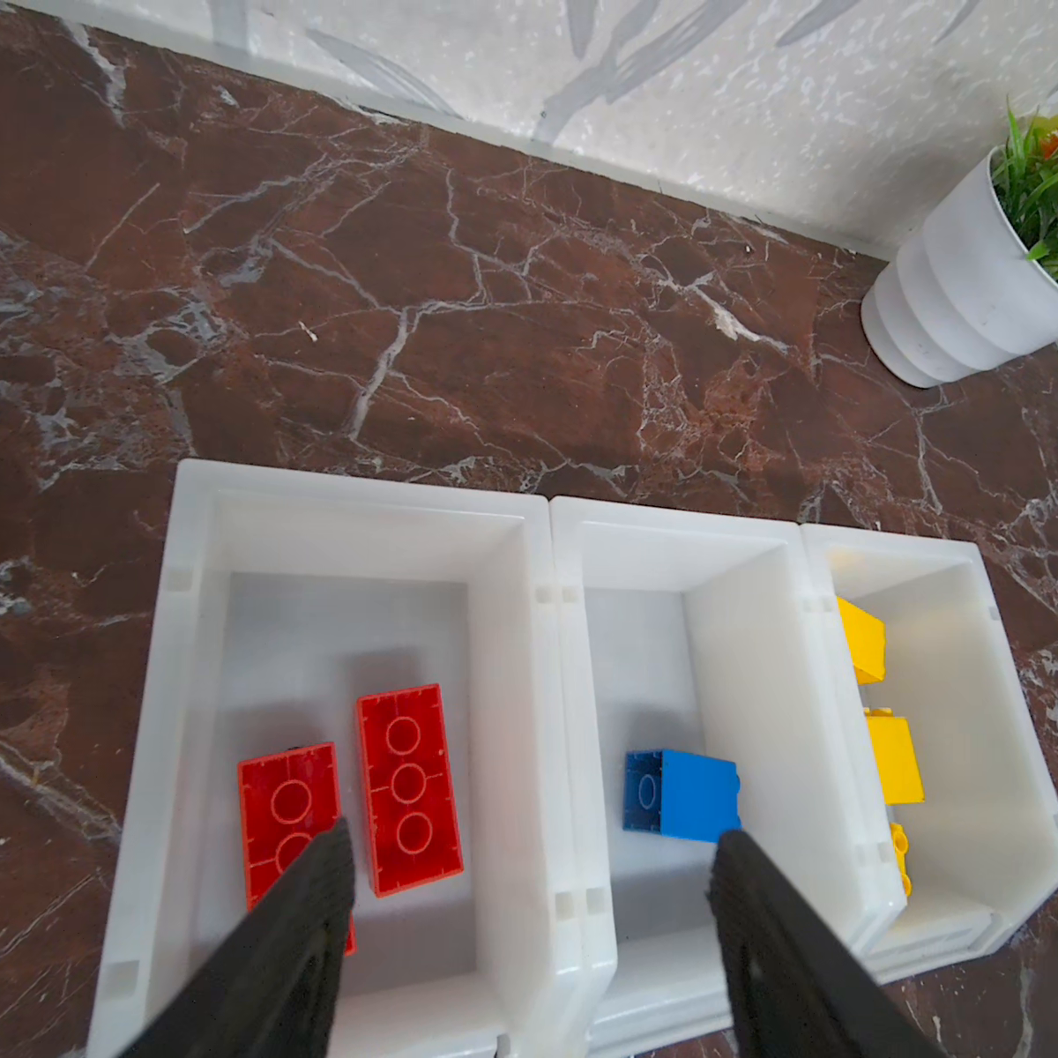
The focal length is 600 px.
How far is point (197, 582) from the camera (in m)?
0.168
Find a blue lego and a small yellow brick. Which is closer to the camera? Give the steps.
Blue lego: pixel (679, 787), depth ≈ 25.0 cm
Small yellow brick: pixel (867, 633), depth ≈ 32.1 cm
Comparison: 25.0 < 32.1
Answer: blue lego
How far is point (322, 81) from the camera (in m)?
0.371
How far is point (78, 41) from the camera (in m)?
0.301
